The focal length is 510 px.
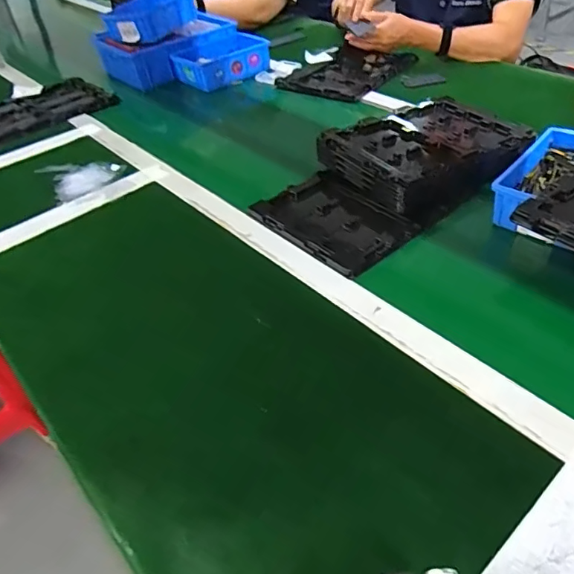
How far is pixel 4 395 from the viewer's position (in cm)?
128.1

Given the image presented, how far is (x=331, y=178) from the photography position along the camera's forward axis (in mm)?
814

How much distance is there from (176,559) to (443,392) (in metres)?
0.260

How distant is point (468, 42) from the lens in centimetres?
110.9

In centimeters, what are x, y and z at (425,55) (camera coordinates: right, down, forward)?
(33.0, -54.7, 116.2)

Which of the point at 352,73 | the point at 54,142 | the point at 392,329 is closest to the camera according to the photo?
the point at 392,329

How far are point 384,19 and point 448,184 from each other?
0.588 m

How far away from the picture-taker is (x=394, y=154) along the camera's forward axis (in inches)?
30.19

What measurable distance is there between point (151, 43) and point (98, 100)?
0.185m

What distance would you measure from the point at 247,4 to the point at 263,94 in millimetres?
393

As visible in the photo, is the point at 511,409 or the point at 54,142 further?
the point at 54,142

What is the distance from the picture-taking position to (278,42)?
137.9cm

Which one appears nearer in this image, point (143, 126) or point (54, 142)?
point (54, 142)

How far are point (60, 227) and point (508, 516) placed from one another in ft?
2.419

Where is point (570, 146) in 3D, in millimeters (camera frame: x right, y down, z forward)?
(423, -210, 711)

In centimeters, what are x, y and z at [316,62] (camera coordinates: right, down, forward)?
(7.5, -53.4, 120.5)

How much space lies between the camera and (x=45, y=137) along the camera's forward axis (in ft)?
3.545

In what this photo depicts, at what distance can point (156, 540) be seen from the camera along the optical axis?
17.14 inches

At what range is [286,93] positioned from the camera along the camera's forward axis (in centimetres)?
113.7

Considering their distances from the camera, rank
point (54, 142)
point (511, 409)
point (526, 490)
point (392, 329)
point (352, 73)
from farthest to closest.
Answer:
point (352, 73)
point (54, 142)
point (392, 329)
point (511, 409)
point (526, 490)

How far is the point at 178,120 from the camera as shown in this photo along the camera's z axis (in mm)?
1227

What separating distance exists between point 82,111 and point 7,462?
91.3cm
